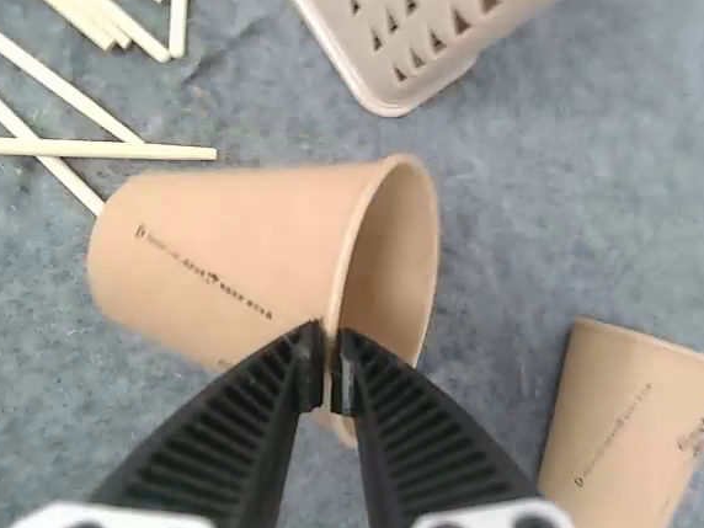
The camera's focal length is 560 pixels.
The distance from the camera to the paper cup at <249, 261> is 15.0 cm.
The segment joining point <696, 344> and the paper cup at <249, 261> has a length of 28.2 cm.
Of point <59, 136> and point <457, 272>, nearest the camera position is point <59, 136>.
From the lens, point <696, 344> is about 31.8 cm away.
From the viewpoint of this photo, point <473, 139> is 27.3 cm away.
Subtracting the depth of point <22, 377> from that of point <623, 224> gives 10.2 cm.
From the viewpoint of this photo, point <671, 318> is 31.2 cm away.
